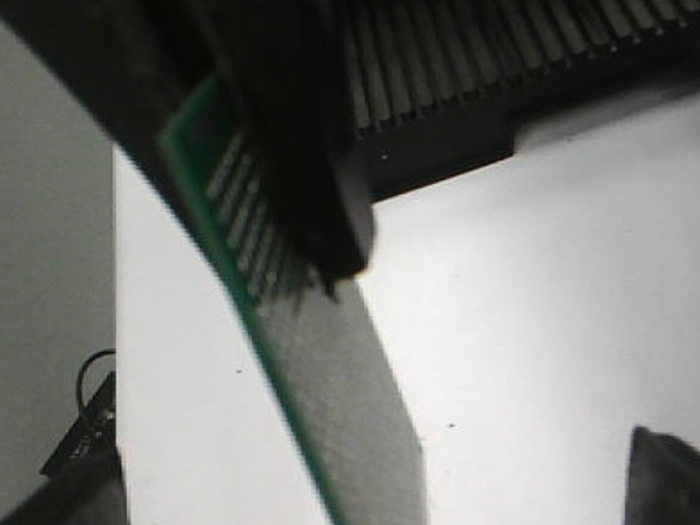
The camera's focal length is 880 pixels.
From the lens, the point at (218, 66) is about 10 cm away.
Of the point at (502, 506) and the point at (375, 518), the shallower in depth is the point at (375, 518).
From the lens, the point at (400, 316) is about 35 cm away.
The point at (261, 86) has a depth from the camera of 10 cm.
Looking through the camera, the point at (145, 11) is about 9 cm away.
